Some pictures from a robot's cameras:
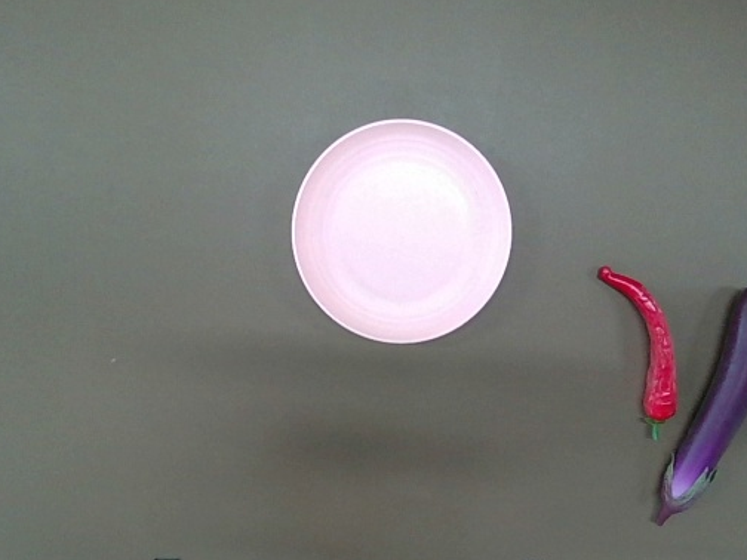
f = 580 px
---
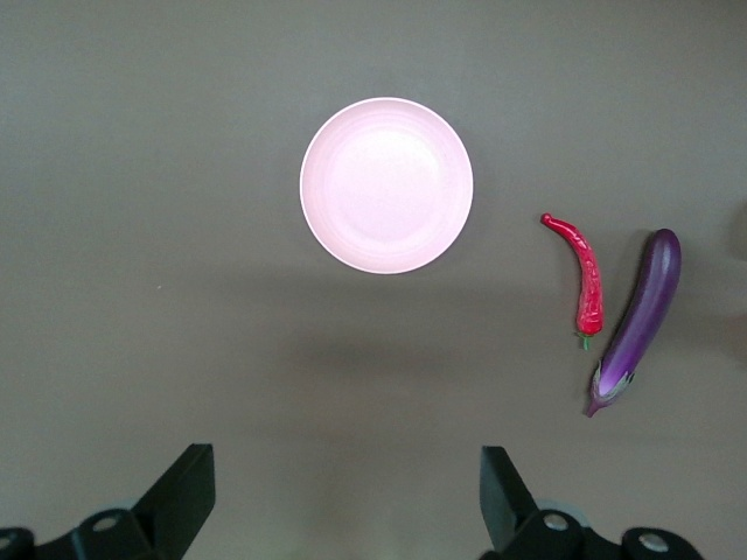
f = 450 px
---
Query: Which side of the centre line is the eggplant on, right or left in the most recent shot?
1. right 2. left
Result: 1.
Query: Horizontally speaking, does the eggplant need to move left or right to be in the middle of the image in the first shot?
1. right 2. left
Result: 2.
